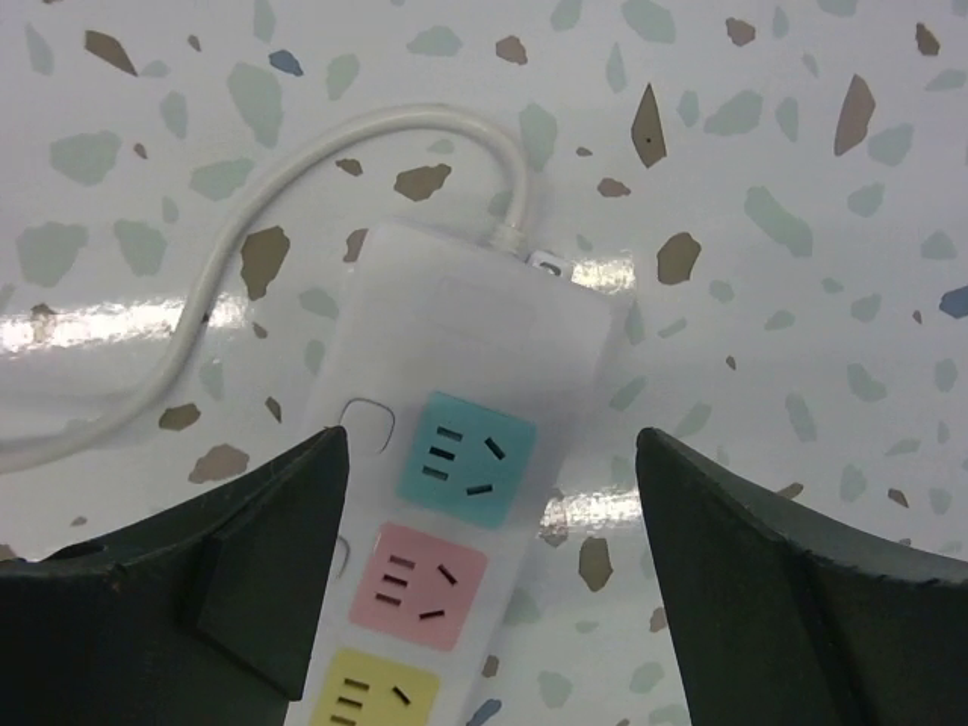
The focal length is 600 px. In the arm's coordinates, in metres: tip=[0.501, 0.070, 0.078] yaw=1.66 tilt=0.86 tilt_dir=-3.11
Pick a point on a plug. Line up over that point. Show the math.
Plug: at (421, 578)
Where the gripper would land: (484, 431)
Offset right in the image ~ -0.019 m
Offset up in the image ~ -0.045 m
Image right, in the arm's axes = (cos(yaw), sin(yaw)) = (cos(1.66), sin(1.66)) = (-0.089, 0.996)
Image up, in the arm's axes = (-sin(yaw), cos(yaw)) = (-0.996, -0.089)
Move = offset right * image right + offset up * image up = -0.019 * (-0.089, 0.996) + (-0.045) * (-0.996, -0.089) = (0.047, -0.015) m
Goal = tip + move = (0.501, 0.070) + (0.047, -0.015) = (0.548, 0.055) m
Length of the move = sqrt(0.047**2 + (-0.015)**2) = 0.049 m
Lined up before the move (within 0.02 m)? 0.049 >= 0.02, so no
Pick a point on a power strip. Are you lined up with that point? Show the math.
Power strip: at (459, 377)
Where the gripper would land: (484, 431)
Offset right in the image ~ -0.008 m
Offset up in the image ~ 0.016 m
Image right, in the arm's axes = (cos(yaw), sin(yaw)) = (cos(1.66), sin(1.66)) = (-0.089, 0.996)
Image up, in the arm's axes = (-sin(yaw), cos(yaw)) = (-0.996, -0.089)
Move = offset right * image right + offset up * image up = -0.008 * (-0.089, 0.996) + 0.016 * (-0.996, -0.089) = (-0.015, -0.009) m
Goal = tip + move = (0.501, 0.070) + (-0.015, -0.009) = (0.486, 0.061) m
Length of the move = sqrt((-0.015)**2 + (-0.009)**2) = 0.017 m
Lined up (within 0.02 m)? 0.017 < 0.02, so yes
